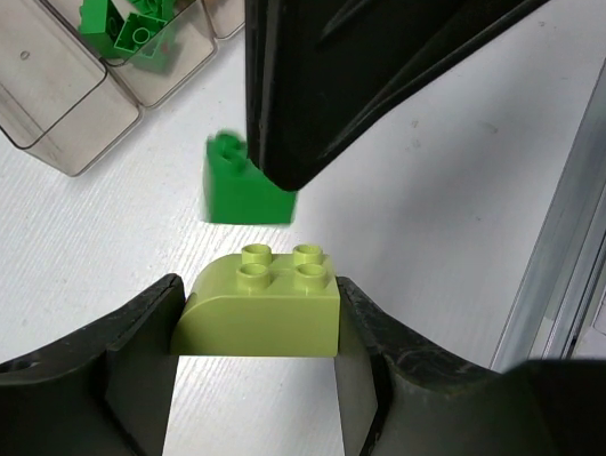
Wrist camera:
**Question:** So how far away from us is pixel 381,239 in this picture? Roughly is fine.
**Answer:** 0.31 meters

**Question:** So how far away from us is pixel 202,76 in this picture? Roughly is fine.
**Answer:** 0.34 meters

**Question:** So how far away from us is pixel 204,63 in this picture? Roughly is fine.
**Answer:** 0.35 meters

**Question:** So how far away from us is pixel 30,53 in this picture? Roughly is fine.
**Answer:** 0.35 meters

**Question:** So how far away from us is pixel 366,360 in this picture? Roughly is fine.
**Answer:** 0.09 meters

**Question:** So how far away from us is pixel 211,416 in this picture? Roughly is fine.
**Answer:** 0.29 meters

